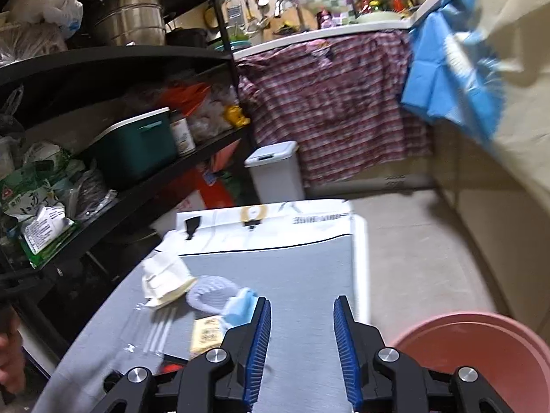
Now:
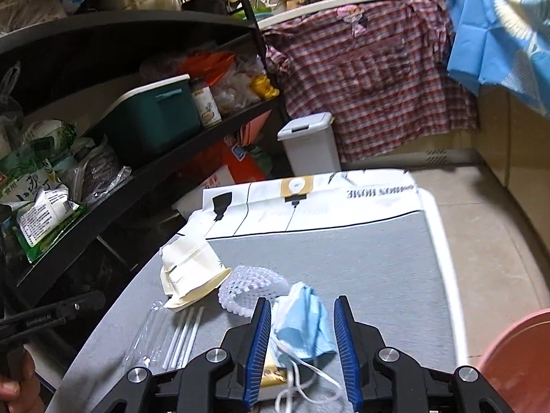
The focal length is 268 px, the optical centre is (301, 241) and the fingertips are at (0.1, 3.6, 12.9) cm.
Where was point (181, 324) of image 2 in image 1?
[158, 321]
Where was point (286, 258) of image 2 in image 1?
[242, 271]
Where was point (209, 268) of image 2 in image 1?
[180, 277]
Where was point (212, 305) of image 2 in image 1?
[183, 305]
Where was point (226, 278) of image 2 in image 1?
[193, 284]
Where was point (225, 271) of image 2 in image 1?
[192, 279]
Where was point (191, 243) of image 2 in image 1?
[167, 258]
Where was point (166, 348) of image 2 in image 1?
[146, 340]
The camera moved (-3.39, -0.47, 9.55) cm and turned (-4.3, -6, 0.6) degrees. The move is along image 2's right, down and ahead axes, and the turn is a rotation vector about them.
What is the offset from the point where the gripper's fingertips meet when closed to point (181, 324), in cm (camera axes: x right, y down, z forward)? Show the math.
In image 1: (158, 321)
Lens distortion: too large to triangulate
Depth by eye ≈ 29.3 cm
Right of the camera ≈ -14.7 cm
Down from the camera ≈ 10.2 cm
From the fingertips = (right, down, depth) - fingertips = (-14.7, 10.2, 29.3) - (0.1, 3.6, 12.9) = (-14.8, 6.6, 16.4) cm
Between the fingers? no
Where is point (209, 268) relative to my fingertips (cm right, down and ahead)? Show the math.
In image 1: (180, 277)
Lens distortion: too large to triangulate
Depth by eye ≈ 35.1 cm
Right of the camera ≈ -12.7 cm
Down from the camera ≈ 3.7 cm
From the fingertips = (right, down, depth) - fingertips = (-12.7, 3.7, 35.1) - (0.1, 3.6, 12.9) = (-12.8, 0.1, 22.2) cm
Between the fingers? no
